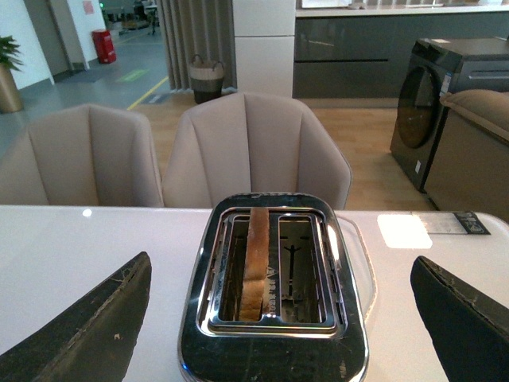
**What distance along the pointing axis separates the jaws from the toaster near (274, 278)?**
About 14.4 centimeters, forward only.

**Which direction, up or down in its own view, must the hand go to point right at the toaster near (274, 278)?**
Down from the camera's view.

